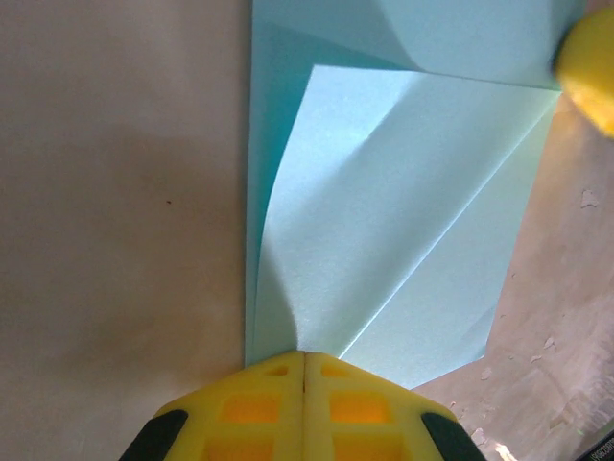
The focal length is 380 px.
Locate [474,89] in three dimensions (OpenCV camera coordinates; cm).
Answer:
(4.2, -3.4, 9.0)

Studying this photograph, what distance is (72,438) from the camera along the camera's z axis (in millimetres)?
69

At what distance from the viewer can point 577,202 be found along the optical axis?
0.139 metres

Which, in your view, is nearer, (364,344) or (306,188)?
(306,188)

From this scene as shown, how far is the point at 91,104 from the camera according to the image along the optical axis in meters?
0.053

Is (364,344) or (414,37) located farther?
(364,344)

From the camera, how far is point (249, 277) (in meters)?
0.077

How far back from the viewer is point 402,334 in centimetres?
11.2

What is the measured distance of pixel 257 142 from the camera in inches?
2.64

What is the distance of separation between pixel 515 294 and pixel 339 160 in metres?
0.103

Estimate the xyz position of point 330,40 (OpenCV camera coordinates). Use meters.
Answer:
(0.005, -0.034, 0.067)

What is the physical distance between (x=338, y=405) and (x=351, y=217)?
0.039 m

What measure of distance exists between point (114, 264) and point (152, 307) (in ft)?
0.036

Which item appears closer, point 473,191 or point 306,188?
point 306,188

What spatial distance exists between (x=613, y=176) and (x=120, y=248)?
0.176 meters

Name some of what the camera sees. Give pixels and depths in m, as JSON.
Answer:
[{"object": "paper", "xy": [404, 210], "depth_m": 0.092}]

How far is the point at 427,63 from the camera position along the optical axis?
0.080 metres

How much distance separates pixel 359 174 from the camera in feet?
0.265
